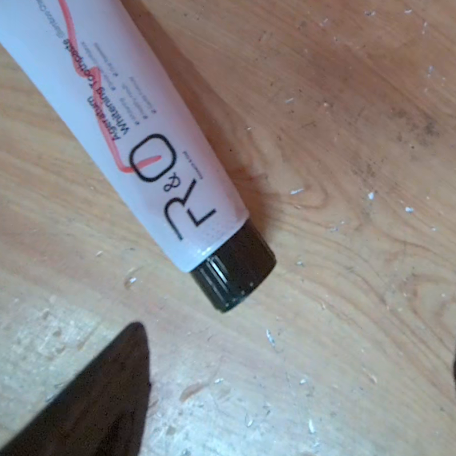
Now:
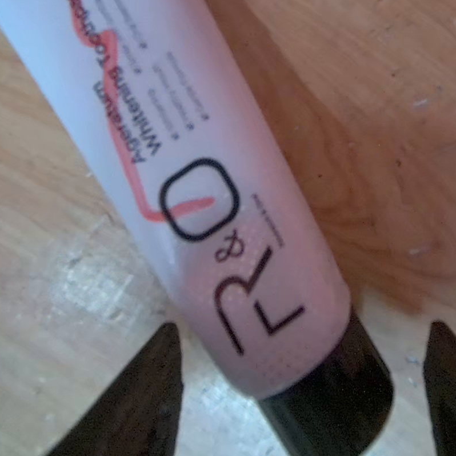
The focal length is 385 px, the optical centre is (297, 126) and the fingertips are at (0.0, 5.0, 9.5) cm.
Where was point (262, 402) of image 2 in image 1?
[194, 271]
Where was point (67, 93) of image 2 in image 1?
[70, 104]
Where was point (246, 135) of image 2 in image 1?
[178, 119]
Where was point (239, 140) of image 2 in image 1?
[174, 122]
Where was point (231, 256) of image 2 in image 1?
[172, 187]
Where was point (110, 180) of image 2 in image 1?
[98, 152]
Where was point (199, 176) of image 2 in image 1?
[152, 144]
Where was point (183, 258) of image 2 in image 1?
[144, 192]
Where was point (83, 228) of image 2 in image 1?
[76, 198]
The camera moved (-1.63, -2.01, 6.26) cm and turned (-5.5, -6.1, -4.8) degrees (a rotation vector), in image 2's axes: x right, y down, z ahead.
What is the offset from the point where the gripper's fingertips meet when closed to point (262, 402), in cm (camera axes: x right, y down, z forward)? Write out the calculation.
Same point in image 1: (194, 271)
Lens distortion: small
Without the rotation = (194, 271) rotated by (5.5, 6.1, 4.8) degrees = (230, 220)
Parallax in y = 220 - 402 = -182 px
Pixels from centre = 220 - 126 = 94 px
Depth = (focal length * move down - pixels from centre * move ahead) / parallax = (385 * (-2.01) - 94 * 6.26) / (-182) = (-773.85 - 588.44) / (-182) = -1362.29 / (-182) = 7.5 cm
Right of the camera ≈ -0.7 cm
Down from the camera ≈ 5.0 cm
Offset = (right, down, depth) - fingertips = (-0.7, 5.0, 7.5) - (0.0, 5.0, 9.5) = (-0.7, 0.0, -2.0) cm
Would closing now pinch that exact spot? yes
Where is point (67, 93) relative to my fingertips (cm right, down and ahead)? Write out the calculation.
Same point in image 1: (70, 104)
Lens distortion: small
Without the rotation = (70, 104) rotated by (5.5, 6.1, 4.8) degrees = (124, 52)
Parallax in x = 124 - 67 = 57 px
Pixels from centre = 124 - 297 = -173 px
Depth = (focal length * move right - pixels from centre * move ahead) / parallax = (385 * (-1.63) - (-173) * 6.26) / 57 = (-627.55 - (-1082.98)) / 57 = 455.43 / 57 = 8.0 cm
Right of the camera = (x - centre x) * depth / focal length = (67 - 297) * 8.0 / 385 = -4.8 cm
Down from the camera = (y - centre y) * depth / focal length = (93 - 126) * 8.0 / 385 = -0.7 cm
Offset = (right, down, depth) - fingertips = (-4.8, -0.7, 8.0) - (0.0, 5.0, 9.5) = (-4.8, -5.7, -1.5) cm
Would closing now pinch that exact spot? no
